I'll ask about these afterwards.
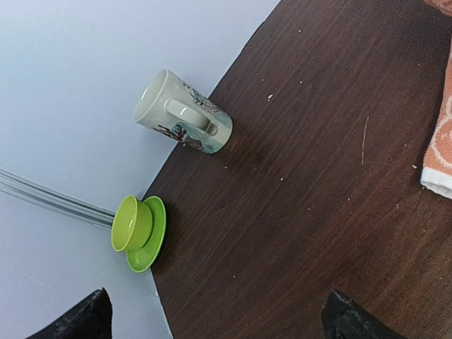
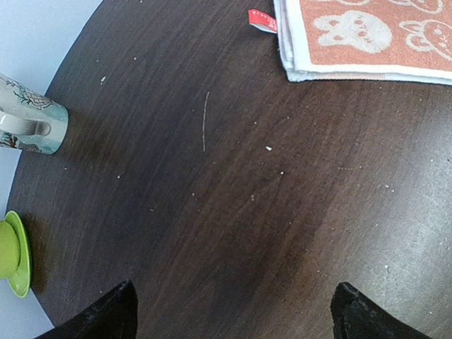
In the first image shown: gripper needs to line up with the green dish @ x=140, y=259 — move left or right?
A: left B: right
A
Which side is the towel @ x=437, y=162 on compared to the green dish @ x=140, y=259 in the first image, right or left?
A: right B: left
A
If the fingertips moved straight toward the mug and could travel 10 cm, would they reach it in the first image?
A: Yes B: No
B
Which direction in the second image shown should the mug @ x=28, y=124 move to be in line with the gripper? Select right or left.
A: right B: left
A
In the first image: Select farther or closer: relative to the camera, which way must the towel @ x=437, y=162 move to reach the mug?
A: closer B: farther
B
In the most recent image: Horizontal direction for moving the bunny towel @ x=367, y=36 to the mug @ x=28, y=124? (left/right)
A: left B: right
A
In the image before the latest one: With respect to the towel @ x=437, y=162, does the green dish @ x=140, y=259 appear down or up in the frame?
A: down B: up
A
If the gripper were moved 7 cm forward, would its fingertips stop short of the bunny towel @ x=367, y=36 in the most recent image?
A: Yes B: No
A
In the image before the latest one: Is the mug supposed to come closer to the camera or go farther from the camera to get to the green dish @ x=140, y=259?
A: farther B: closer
A
